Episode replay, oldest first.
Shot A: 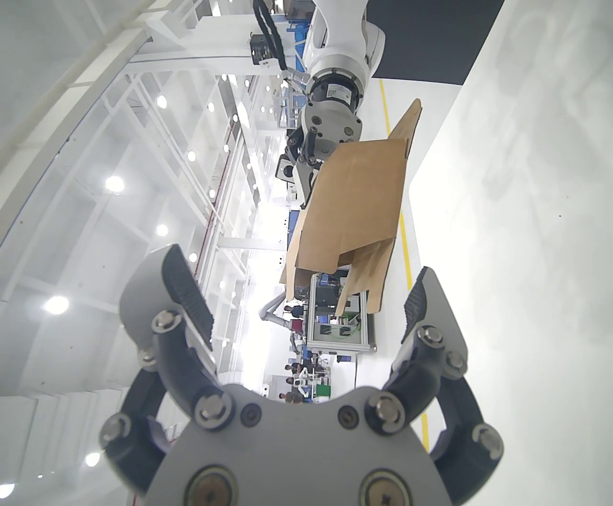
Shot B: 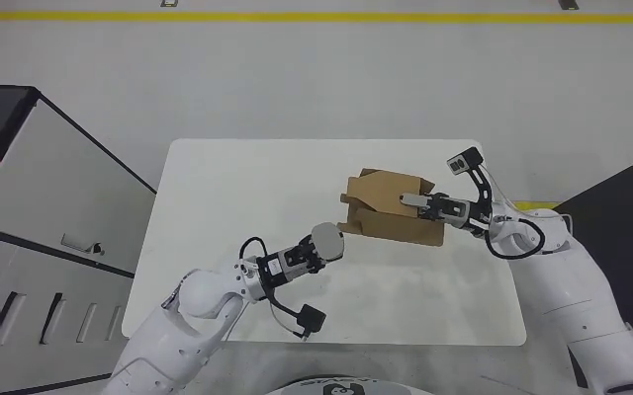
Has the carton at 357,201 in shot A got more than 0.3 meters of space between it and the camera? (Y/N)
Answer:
N
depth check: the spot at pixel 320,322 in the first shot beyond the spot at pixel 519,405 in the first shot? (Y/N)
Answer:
Y
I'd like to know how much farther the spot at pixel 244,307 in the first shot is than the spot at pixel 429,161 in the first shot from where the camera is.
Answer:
6.643 meters
